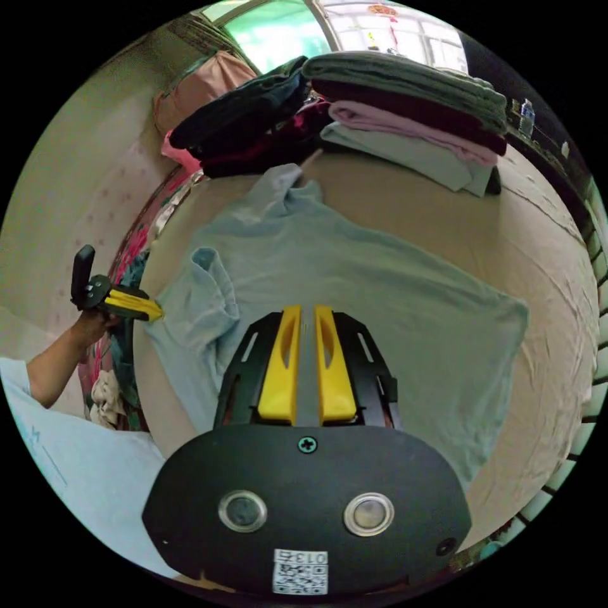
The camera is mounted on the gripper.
depth from camera for the spot at (335, 275)
[A] 39.3 cm
[B] 19.3 cm
B
Can you see whether the spot at (209, 199) or the spot at (401, 225) is farther from the camera?
[A] the spot at (401, 225)
[B] the spot at (209, 199)
B
Is it the spot at (446, 367) or the spot at (350, 443) that's farther from the camera?
[A] the spot at (446, 367)
[B] the spot at (350, 443)
A
distance camera the spot at (151, 367)
[A] 25.8 cm
[B] 49.1 cm
A
Guess how far the spot at (352, 281) is from the lens.
[A] 18.4 cm
[B] 8.7 cm
A
